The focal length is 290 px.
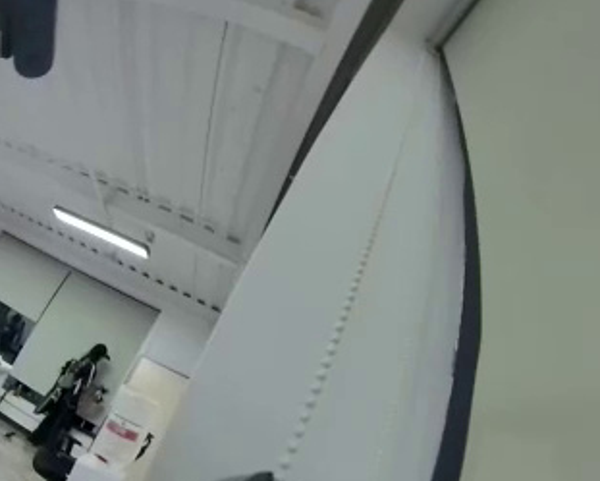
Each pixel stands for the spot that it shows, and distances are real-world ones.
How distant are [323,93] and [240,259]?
1627mm

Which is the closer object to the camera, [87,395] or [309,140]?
[309,140]

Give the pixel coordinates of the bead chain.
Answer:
(344, 319)

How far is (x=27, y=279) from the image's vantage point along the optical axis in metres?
3.246

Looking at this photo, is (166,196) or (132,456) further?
(166,196)

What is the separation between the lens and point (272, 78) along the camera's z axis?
4.786 ft

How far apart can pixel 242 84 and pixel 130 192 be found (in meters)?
1.600

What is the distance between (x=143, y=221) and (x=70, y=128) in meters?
1.011

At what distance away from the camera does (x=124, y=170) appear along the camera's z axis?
2.298 m

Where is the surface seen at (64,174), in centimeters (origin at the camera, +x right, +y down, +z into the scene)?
(-223.9, -79.2, 245.7)

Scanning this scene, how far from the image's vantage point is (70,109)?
1915 mm

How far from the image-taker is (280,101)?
60.58 inches

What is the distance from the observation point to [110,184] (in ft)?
8.152

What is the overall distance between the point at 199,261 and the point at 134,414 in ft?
6.549

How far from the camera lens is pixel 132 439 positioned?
1116 millimetres

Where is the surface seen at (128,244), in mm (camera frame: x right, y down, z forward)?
(-1631, -39, 2588)

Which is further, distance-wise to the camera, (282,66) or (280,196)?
(280,196)

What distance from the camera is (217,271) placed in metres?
3.084
